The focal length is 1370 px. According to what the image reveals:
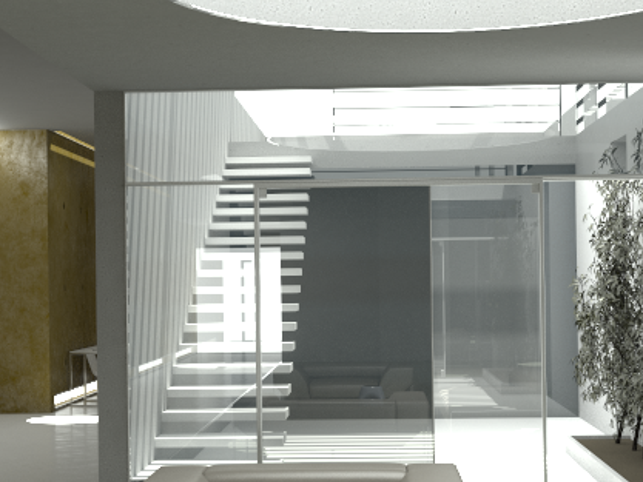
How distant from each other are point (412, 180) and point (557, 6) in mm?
2150

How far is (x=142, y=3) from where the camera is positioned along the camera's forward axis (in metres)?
5.97

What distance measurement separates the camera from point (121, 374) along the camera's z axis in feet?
28.1

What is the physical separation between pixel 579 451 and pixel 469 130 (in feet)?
11.3

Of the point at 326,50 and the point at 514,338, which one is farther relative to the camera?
the point at 514,338

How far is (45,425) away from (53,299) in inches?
82.1

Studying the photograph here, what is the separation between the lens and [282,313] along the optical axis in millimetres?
8508

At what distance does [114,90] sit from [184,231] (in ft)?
3.24

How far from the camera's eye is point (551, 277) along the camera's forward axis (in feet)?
47.8

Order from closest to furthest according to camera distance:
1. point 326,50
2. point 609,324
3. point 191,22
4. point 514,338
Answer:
1. point 191,22
2. point 326,50
3. point 514,338
4. point 609,324

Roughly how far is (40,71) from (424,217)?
4.55m

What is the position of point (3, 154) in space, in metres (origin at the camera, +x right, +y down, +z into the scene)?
(-3.69, -1.00, 15.88)

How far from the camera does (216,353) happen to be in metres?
8.55

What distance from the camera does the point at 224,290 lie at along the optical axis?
857 cm

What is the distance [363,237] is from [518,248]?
0.96 metres

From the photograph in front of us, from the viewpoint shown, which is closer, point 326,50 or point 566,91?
point 326,50

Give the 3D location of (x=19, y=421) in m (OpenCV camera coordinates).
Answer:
(-3.31, 1.98, 14.91)

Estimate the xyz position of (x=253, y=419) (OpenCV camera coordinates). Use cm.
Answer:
(-42, 112, 853)

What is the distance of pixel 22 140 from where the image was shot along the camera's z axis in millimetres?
15881

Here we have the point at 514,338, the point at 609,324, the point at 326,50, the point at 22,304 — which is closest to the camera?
the point at 326,50

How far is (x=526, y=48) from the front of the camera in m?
7.26

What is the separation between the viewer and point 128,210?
861 centimetres

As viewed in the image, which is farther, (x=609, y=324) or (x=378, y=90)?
(x=609, y=324)
